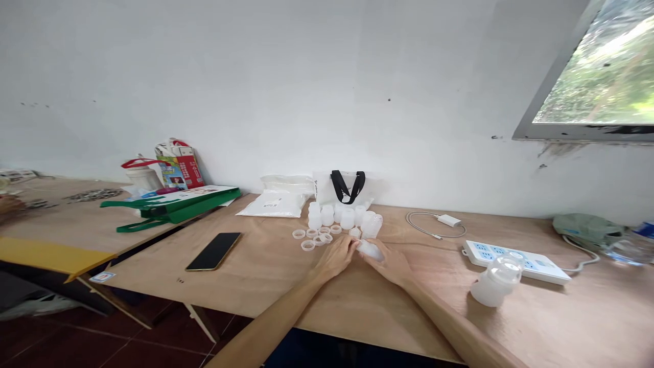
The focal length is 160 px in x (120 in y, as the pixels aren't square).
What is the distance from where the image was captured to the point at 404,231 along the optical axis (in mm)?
617

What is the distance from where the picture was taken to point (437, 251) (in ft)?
1.678

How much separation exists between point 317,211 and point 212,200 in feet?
1.716

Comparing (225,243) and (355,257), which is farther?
(225,243)

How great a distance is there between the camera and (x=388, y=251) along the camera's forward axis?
404mm

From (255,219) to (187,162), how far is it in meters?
0.564

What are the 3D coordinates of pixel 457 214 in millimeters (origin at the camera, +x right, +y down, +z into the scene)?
(577, 175, 750)

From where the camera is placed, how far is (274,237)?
0.570m

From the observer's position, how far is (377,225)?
494 mm

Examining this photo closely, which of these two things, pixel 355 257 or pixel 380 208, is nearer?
pixel 355 257

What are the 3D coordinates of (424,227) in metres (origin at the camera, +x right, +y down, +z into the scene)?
(0.365, 0.217, 0.643)

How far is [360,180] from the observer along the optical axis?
615mm

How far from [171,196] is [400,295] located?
3.094ft

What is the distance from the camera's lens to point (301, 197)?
770 mm

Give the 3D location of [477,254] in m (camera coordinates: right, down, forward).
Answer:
(0.422, 0.261, 0.471)

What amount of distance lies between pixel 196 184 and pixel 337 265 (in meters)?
0.932

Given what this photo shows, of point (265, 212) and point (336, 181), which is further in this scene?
point (265, 212)

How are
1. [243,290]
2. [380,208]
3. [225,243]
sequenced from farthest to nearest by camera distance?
[380,208], [225,243], [243,290]

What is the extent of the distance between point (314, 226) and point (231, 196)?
0.534 metres

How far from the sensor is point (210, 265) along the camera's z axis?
17.67 inches

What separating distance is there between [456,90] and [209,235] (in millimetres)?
1109

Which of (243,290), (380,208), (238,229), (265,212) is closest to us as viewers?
(243,290)

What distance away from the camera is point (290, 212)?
67.0cm
